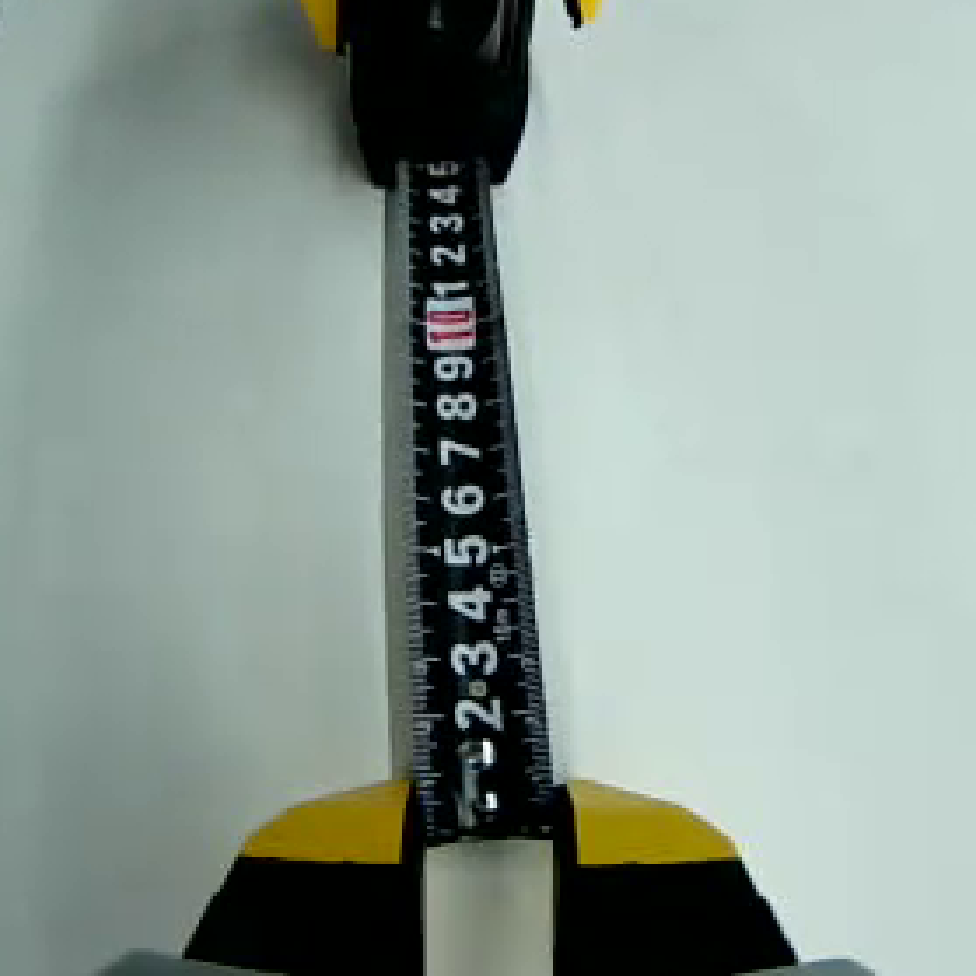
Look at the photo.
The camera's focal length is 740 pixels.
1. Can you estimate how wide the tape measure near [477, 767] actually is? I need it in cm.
2.1
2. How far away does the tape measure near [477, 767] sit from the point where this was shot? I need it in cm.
11.7
